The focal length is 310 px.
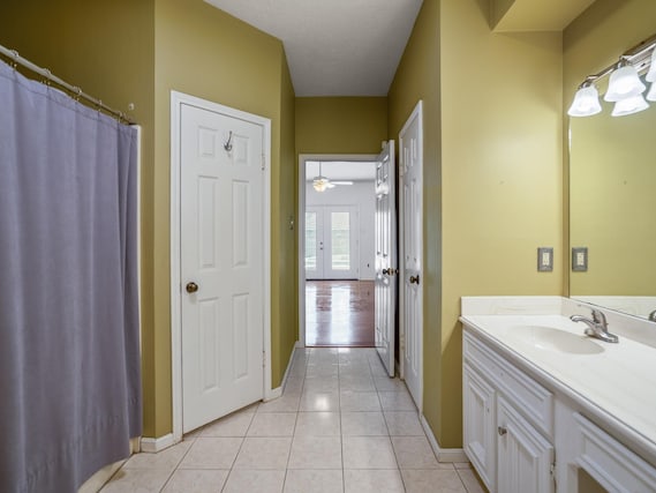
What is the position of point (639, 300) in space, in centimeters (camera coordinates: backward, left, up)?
(-130, -132, -23)

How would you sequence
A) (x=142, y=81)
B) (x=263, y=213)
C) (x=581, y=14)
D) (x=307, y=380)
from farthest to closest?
1. (x=307, y=380)
2. (x=263, y=213)
3. (x=142, y=81)
4. (x=581, y=14)

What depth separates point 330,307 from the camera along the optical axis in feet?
18.2

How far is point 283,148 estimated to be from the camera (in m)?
2.65

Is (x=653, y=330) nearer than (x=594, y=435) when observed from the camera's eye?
No

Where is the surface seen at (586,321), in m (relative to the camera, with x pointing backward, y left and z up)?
(-1.35, -1.13, -0.33)

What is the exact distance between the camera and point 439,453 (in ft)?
5.69

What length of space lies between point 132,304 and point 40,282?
1.96 ft

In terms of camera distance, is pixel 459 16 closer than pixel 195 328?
Yes

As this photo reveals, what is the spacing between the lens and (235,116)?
216 centimetres

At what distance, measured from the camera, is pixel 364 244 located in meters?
8.61

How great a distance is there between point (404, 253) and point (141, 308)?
1921 mm

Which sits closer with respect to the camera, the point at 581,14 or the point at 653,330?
the point at 653,330

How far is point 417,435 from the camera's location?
6.47ft

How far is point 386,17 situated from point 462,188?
55.6 inches

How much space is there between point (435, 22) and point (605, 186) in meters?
1.27

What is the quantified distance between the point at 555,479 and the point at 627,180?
1.26 metres

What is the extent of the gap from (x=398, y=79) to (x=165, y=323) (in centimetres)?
273

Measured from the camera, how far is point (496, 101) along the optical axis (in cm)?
169

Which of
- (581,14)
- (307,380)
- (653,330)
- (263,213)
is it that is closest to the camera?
(653,330)

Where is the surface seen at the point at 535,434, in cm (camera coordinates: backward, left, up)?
(-109, -73, -66)

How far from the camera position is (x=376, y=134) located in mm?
3471

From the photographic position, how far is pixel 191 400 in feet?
6.53
